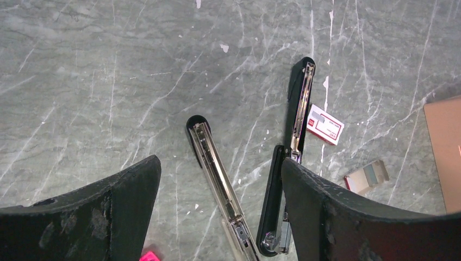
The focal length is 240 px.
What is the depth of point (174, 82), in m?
0.31
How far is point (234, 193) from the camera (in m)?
0.30
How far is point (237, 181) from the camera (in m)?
0.33
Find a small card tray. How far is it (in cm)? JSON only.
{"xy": [369, 175], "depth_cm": 39.2}
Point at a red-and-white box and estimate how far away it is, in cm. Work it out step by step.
Location: (325, 124)
Endpoints: (317, 136), (330, 115)
Size in pixels = √((330 - 317)² + (136 - 115)²) = 25 px
Real size ≈ 4.1 cm
Distance from the camera = focal length × real size / size in pixels = 240 × 4.1 / 25 = 39.4 cm
